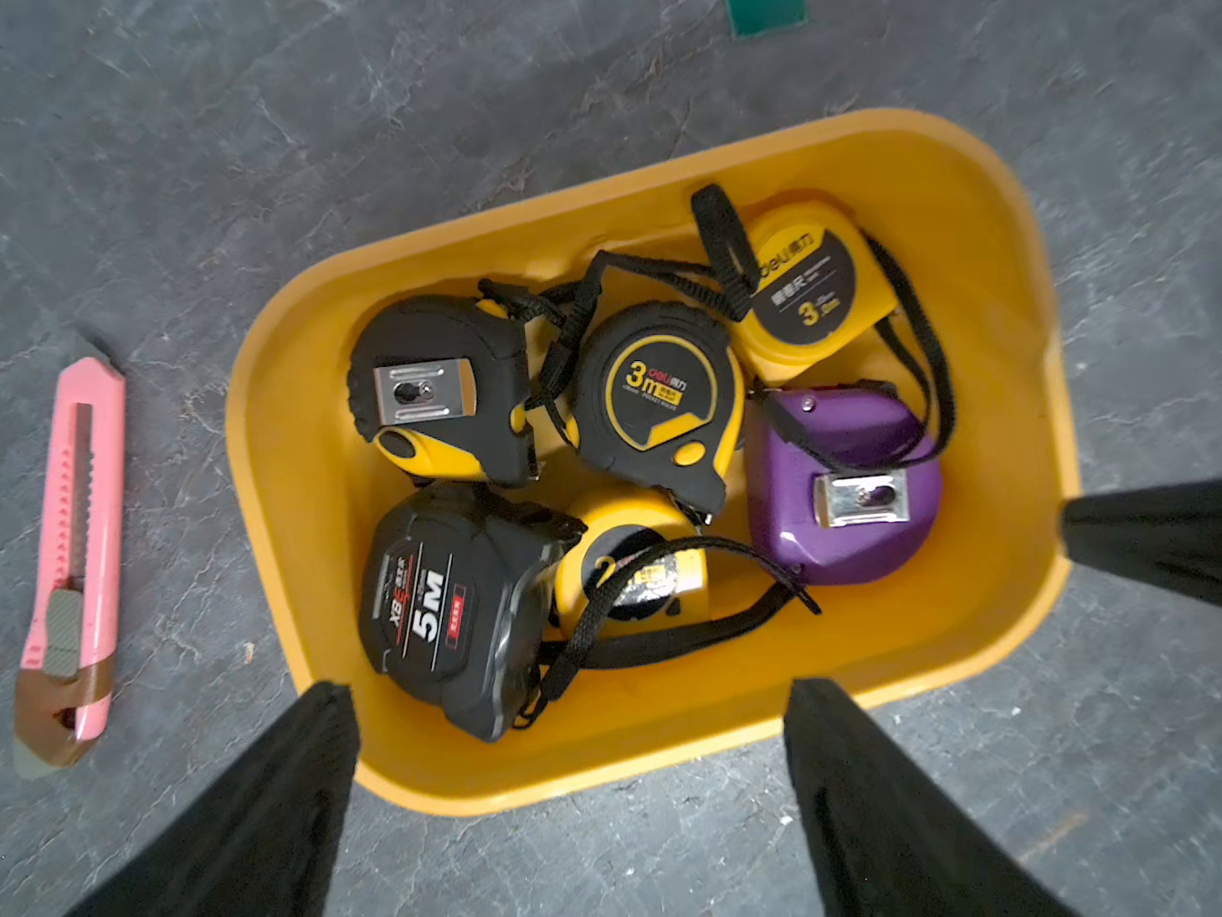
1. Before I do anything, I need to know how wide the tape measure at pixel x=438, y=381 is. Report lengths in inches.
2.5 in
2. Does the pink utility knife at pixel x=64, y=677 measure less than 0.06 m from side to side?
yes
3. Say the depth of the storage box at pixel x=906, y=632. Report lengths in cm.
19.7 cm
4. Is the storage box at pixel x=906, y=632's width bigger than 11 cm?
yes
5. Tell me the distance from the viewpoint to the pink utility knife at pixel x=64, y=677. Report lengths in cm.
21.5 cm
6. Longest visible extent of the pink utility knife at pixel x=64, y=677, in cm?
15.1 cm
